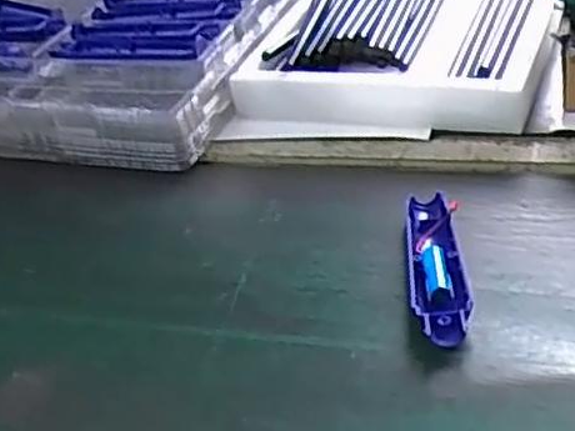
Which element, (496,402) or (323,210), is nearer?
(496,402)

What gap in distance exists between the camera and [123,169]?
2.674 ft

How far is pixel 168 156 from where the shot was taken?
30.77 inches

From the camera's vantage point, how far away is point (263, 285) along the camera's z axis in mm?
623

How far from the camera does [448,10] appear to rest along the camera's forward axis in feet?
3.09

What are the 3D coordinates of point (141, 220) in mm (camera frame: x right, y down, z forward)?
(-133, 5, 754)

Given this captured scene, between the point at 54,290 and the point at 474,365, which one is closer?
the point at 474,365

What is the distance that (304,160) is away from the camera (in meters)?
0.77

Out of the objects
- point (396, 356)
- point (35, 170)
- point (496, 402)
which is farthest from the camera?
point (35, 170)

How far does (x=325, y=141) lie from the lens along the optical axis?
797 mm

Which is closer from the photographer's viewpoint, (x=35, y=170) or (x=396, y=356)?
(x=396, y=356)

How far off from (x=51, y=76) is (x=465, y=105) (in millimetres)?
442

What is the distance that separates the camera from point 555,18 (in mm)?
797

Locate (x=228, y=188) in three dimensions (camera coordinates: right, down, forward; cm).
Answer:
(-5.5, -2.6, 76.8)

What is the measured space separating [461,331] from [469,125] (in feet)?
0.89

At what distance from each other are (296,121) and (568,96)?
25.7 centimetres

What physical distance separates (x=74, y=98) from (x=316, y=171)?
0.30 meters

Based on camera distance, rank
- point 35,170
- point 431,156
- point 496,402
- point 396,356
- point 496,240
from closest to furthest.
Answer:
1. point 496,402
2. point 396,356
3. point 496,240
4. point 431,156
5. point 35,170

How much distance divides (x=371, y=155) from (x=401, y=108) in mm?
58

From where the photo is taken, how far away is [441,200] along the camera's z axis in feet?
2.14

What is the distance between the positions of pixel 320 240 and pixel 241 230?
7.9 centimetres

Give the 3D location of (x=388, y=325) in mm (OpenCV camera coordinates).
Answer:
(70, 76, 563)

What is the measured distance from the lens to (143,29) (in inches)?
35.17
